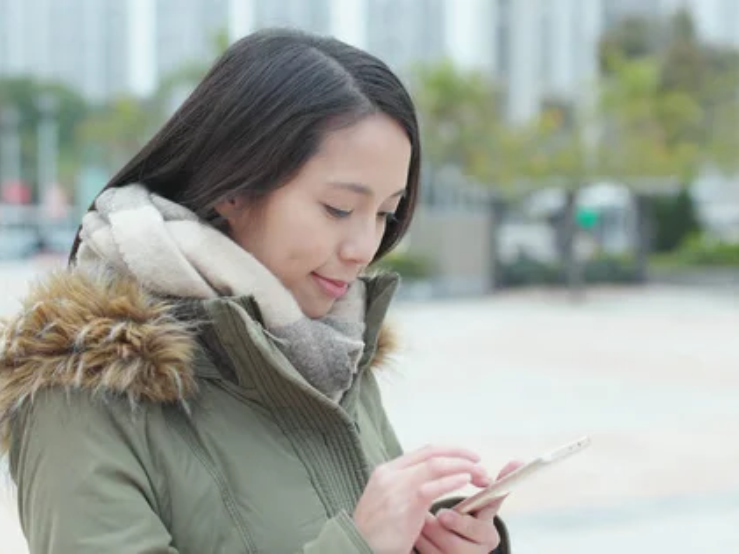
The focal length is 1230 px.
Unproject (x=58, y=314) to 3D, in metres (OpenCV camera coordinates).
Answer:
(-0.32, 0.04, 1.27)

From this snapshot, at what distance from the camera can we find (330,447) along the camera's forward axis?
4.50 ft

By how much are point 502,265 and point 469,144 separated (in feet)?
11.6

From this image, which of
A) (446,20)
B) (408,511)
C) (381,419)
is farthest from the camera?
(446,20)

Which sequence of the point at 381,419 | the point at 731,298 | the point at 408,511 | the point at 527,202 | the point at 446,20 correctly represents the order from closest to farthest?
the point at 408,511, the point at 381,419, the point at 731,298, the point at 527,202, the point at 446,20

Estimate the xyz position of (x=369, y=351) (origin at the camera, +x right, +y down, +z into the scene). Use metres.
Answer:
(0.00, 0.09, 1.54)

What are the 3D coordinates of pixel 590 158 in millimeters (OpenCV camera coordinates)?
(4338, -2325, 23935)

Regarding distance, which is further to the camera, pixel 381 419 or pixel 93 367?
pixel 381 419

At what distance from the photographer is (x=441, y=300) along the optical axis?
22831mm

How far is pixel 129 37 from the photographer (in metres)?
60.5

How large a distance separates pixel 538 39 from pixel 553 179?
21.9 metres

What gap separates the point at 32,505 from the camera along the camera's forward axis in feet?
3.90

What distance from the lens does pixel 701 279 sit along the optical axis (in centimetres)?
2719

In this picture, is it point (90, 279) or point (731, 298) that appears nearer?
point (90, 279)

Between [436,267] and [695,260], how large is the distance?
7.40 meters

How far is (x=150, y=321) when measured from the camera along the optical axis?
4.18ft

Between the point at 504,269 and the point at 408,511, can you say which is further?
the point at 504,269

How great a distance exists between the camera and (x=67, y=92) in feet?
205

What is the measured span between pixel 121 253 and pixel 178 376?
0.15 m

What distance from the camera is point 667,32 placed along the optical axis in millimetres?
50797

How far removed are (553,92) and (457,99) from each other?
52.7 feet

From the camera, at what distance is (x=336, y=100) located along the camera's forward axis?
1.33 metres

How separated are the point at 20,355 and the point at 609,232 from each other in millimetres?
36811
